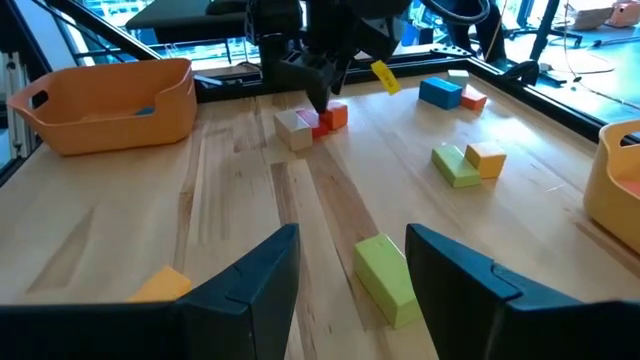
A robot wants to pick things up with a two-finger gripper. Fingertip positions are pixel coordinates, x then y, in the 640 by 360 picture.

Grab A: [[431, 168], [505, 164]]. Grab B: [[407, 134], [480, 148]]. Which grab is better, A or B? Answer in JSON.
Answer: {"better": "A", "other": "misses"}

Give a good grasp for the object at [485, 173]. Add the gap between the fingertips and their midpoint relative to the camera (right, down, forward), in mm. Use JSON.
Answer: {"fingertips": [[425, 154], [507, 173]], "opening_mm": 90, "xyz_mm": [158, -20, 370]}

